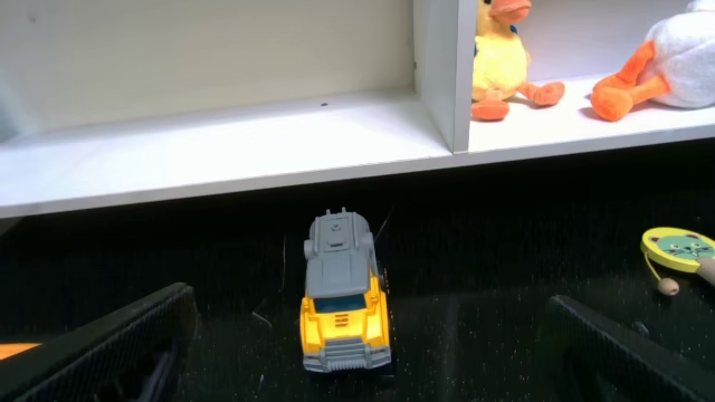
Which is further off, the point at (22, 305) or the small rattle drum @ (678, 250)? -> The point at (22, 305)
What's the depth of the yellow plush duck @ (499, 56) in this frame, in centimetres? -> Around 33.5cm
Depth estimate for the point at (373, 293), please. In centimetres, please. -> Around 22.7cm
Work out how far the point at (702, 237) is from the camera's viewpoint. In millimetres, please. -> Around 290mm
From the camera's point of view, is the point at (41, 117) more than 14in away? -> Yes
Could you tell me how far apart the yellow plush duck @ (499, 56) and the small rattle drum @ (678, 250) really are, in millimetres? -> Around 217mm
